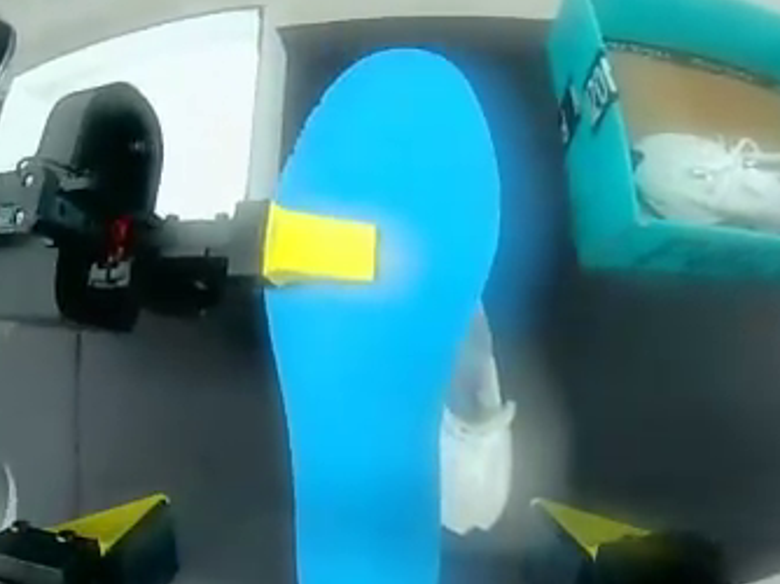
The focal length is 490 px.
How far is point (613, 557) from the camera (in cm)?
7.2
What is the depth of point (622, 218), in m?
0.346
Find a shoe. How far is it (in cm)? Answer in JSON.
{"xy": [694, 181], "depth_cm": 39.4}
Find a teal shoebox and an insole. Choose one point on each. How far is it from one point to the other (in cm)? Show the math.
Teal shoebox: pixel (613, 8), depth: about 40.4 cm
Insole: pixel (395, 153), depth: about 18.6 cm
Gap across the image: about 38.5 cm
Depth gap = 40.4 - 18.6 = 21.8 cm
Straight-line distance = sqrt(gap across the image^2 + depth gap^2) = sqrt(38.5^2 + 21.8^2) = 44.2 cm
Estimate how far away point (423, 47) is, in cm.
52.2
